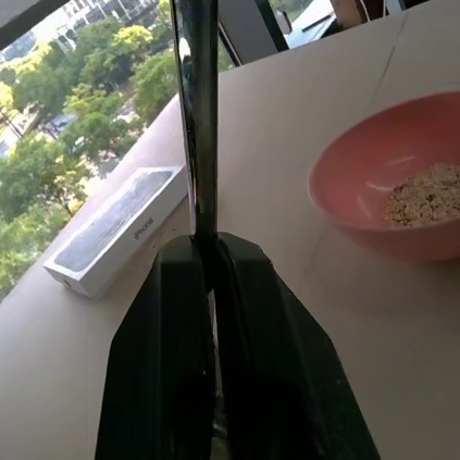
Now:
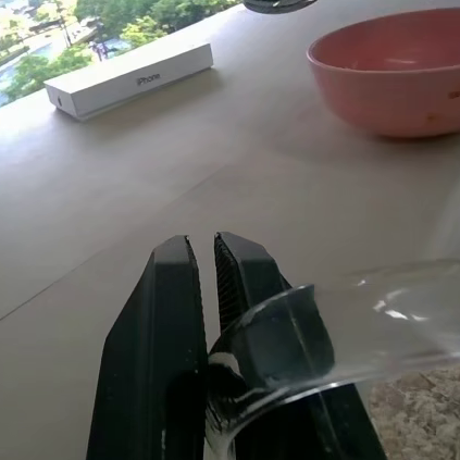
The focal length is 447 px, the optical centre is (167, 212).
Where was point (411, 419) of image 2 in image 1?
out of view
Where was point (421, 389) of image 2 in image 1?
out of view
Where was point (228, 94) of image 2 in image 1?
[229, 215]
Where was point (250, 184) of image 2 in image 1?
hidden
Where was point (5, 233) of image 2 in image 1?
out of view
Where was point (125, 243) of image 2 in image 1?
out of view
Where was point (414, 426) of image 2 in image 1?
out of view
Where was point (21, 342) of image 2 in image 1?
out of view
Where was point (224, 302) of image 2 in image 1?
on the gripper
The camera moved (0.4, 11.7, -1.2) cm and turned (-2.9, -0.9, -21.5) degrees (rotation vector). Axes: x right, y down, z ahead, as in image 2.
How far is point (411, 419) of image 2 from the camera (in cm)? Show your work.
Same point in image 1: out of view, so can't triangulate
Depth by eye ≈ 12.5 cm
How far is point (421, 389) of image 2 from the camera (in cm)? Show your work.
Same point in image 1: out of view, so can't triangulate
Depth by eye ≈ 13.0 cm
